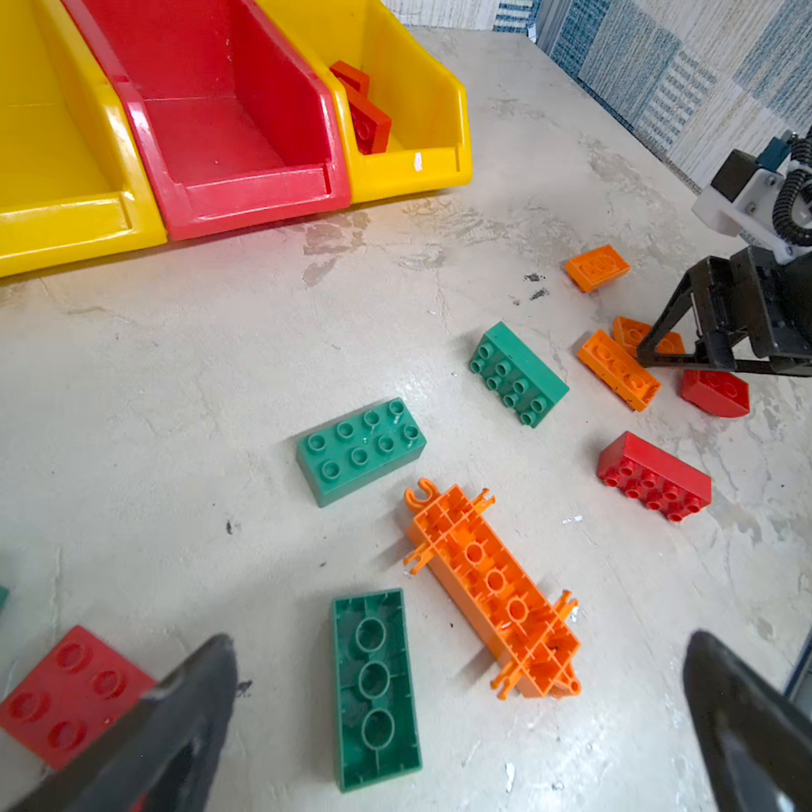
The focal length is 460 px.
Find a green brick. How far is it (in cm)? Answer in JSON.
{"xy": [373, 674], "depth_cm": 19.4}
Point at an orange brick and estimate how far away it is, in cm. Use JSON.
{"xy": [603, 356], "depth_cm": 35.5}
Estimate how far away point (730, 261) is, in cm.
29.1
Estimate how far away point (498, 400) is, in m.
0.32
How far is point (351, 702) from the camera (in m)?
0.19
